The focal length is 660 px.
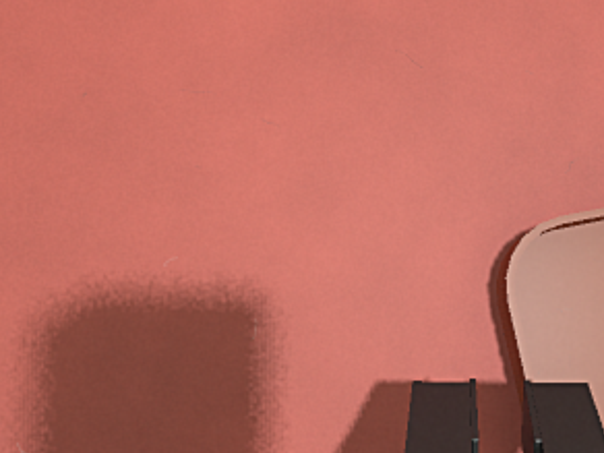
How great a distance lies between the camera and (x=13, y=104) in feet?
0.641

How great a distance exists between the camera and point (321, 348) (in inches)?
6.93

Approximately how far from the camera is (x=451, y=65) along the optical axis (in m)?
0.187

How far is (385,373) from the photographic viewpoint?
173 millimetres

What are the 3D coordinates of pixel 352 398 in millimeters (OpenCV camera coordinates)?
(14, 45, 173)

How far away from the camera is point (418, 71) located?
0.616ft

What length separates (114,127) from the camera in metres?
0.192

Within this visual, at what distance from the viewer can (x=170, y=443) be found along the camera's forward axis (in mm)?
175

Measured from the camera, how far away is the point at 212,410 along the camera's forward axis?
0.577ft

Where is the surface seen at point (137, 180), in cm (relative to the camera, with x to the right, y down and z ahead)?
(-4.2, -1.2, 18.9)

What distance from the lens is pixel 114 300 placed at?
0.601 feet

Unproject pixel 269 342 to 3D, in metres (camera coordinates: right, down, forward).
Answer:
(-0.007, 0.030, 0.177)
